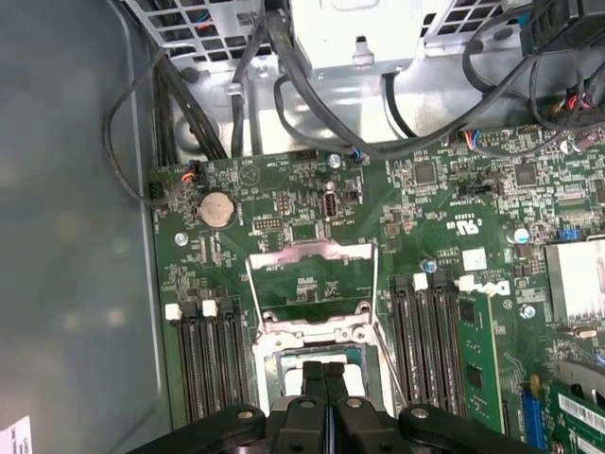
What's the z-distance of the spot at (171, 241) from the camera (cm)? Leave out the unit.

22

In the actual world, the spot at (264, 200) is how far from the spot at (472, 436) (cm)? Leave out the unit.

16

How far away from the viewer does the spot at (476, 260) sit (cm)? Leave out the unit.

22

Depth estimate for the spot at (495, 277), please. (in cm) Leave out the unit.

21

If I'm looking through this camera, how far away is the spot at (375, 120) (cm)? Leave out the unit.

23

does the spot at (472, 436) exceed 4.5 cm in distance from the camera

Yep

